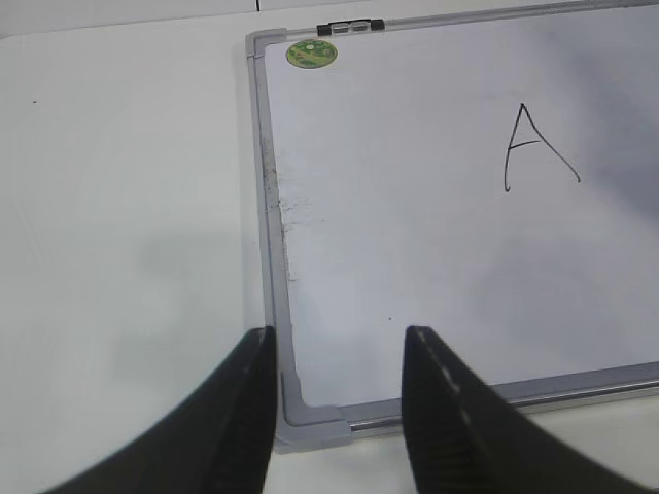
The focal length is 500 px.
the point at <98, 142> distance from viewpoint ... 47.6cm
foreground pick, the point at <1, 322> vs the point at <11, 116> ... the point at <1, 322>
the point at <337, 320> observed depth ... 34.1cm
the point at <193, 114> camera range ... 49.7cm
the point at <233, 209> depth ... 41.7cm
